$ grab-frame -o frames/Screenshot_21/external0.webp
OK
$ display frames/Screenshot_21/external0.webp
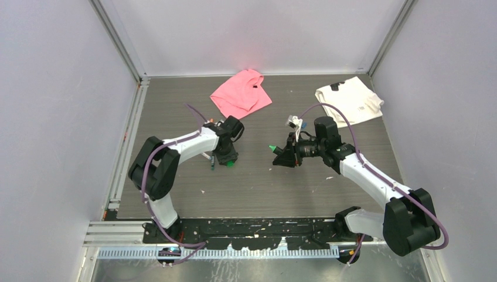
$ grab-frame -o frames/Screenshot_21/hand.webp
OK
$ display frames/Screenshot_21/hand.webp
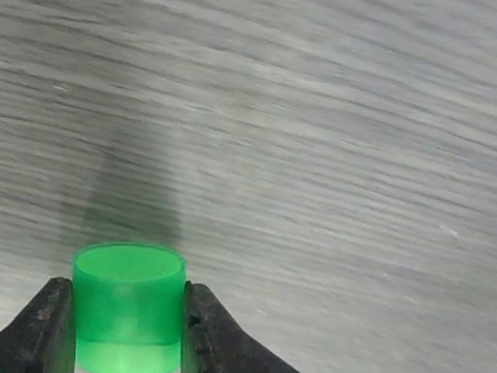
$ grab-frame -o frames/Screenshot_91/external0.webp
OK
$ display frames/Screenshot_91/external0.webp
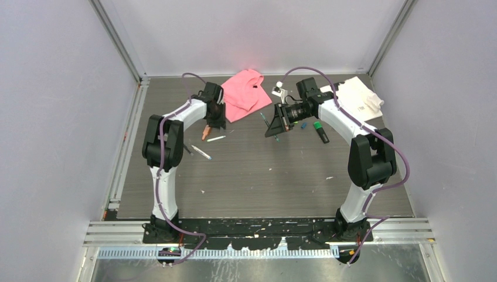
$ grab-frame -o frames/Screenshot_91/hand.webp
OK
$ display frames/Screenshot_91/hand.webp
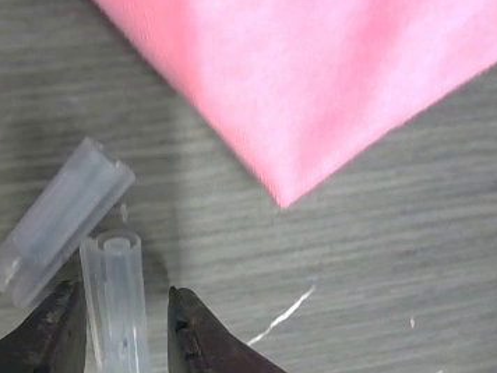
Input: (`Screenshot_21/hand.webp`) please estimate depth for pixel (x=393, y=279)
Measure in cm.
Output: About 18.4 centimetres
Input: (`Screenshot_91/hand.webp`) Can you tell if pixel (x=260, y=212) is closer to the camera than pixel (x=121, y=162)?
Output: No
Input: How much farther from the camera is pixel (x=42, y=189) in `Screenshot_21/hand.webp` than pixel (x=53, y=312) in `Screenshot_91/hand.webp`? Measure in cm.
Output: 2.8 centimetres
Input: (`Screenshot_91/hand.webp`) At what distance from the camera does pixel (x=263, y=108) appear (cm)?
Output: About 13.2 centimetres
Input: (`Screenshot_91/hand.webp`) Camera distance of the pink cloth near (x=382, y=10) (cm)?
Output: About 13.2 centimetres
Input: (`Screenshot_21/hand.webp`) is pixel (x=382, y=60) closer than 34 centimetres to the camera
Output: Yes
